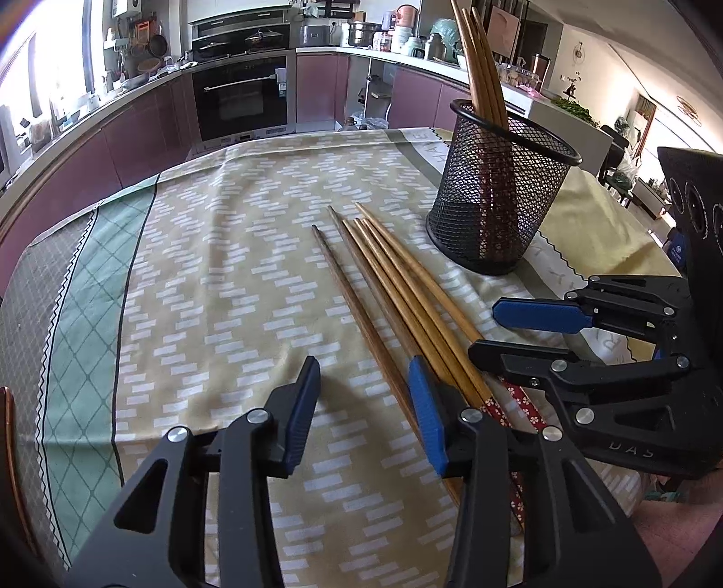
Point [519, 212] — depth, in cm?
14.2

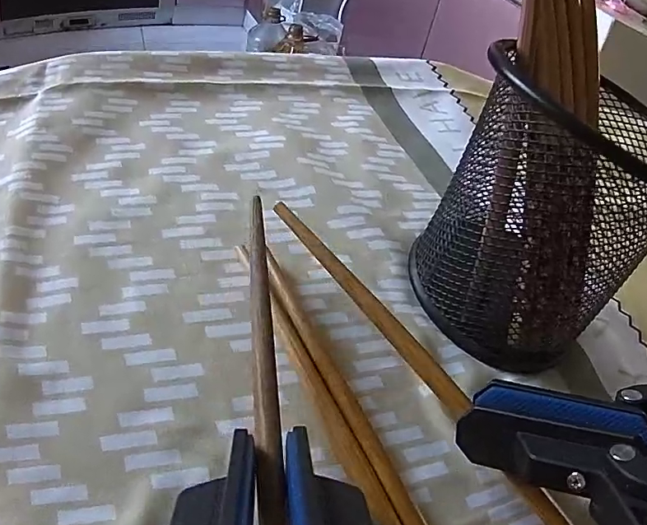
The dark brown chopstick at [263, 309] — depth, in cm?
15.9

